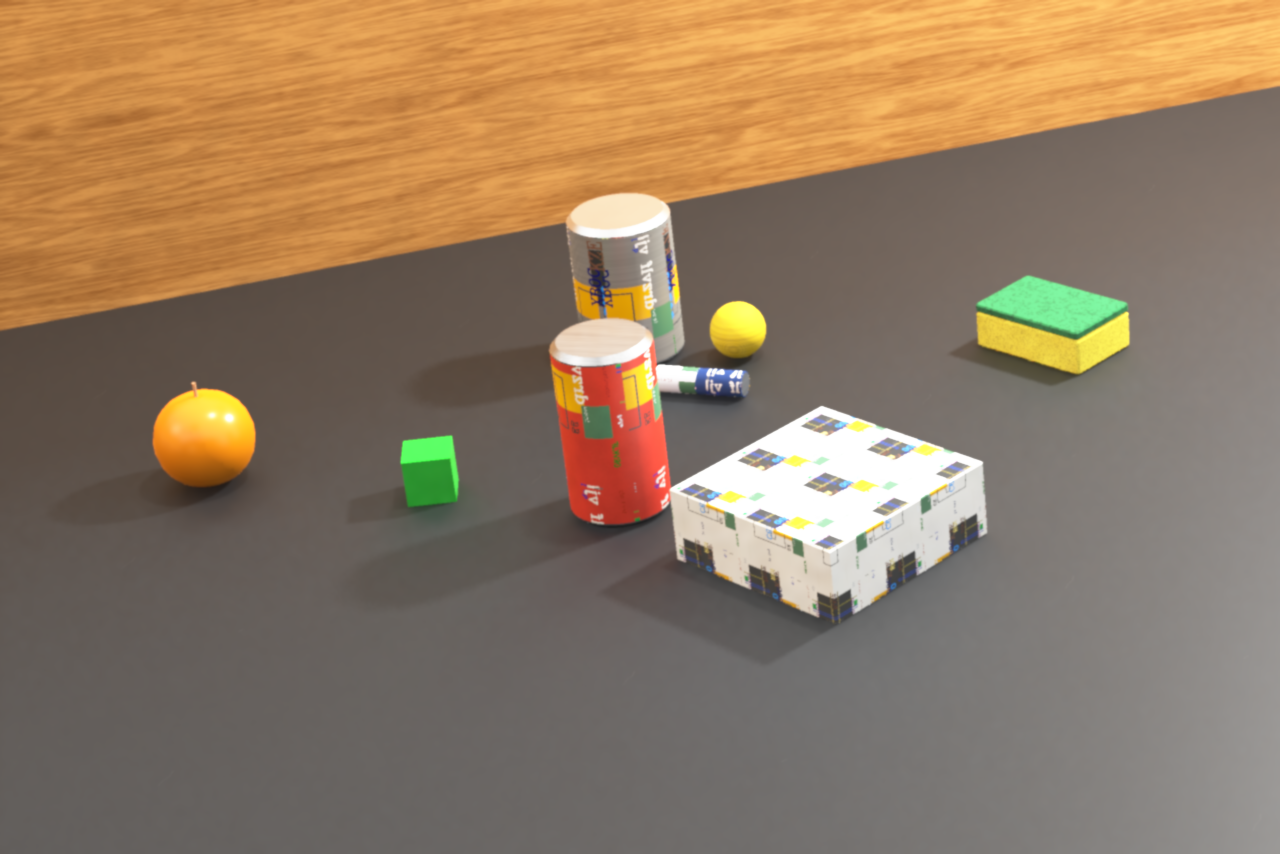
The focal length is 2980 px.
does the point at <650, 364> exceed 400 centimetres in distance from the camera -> Nope.
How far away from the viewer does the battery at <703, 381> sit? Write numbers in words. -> Two hundred seven centimetres.
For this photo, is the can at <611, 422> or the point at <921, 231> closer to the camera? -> The can at <611, 422>.
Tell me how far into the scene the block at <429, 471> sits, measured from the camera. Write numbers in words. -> One hundred ninety-seven centimetres.
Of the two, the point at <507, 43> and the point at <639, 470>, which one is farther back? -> The point at <507, 43>.
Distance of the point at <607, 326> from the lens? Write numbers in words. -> One hundred ninety-one centimetres.
